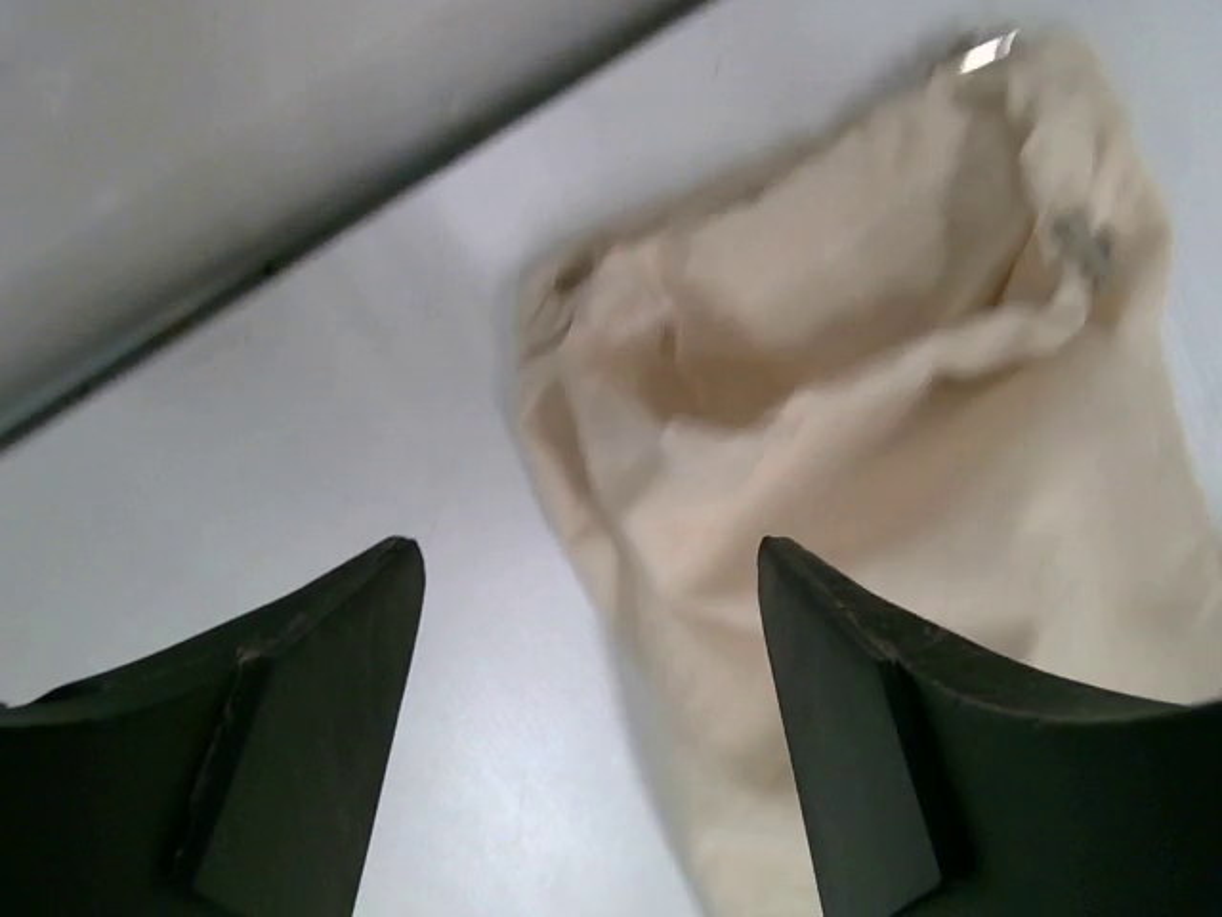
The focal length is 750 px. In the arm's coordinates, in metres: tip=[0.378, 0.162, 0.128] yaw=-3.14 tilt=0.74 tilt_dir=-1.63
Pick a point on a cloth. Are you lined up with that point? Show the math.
Cloth: pixel (881, 354)
Where the gripper would land, going straight down: (580, 466)
Error right in the picture ≈ 0.105 m
Error up in the picture ≈ 0.038 m
Picture right, in the arm's axes = (cos(yaw), sin(yaw)) = (cos(-3.14), sin(-3.14)) = (-1.000, -0.002)
Picture up, in the arm's axes = (-sin(yaw), cos(yaw)) = (0.002, -1.000)
Move = error right · picture right + error up · picture up = 0.105 · (-1.000, -0.002) + 0.038 · (0.002, -1.000) = (-0.105, -0.038) m
New position = tip + move = (0.378, 0.162) + (-0.105, -0.038) = (0.273, 0.124) m
Distance to move = √((-0.105)² + (-0.038)²) = 0.112 m
Lined up (within 0.02 m)? 0.112 ≥ 0.02, so no
